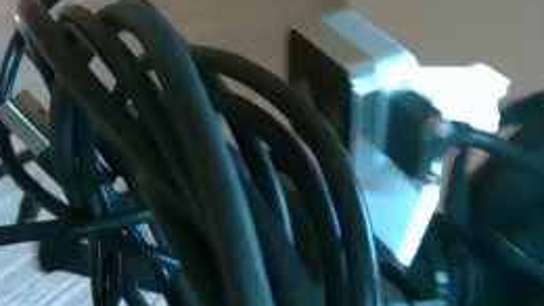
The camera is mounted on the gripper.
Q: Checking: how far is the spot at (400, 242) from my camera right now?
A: 8.6 inches
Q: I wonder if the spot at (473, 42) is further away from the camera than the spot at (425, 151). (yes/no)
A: yes
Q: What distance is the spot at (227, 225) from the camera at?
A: 3.1 inches
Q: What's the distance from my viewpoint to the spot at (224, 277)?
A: 3.1 inches
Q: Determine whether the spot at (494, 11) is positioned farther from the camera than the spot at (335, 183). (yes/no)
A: yes
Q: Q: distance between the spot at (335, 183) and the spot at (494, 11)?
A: 29.4 inches
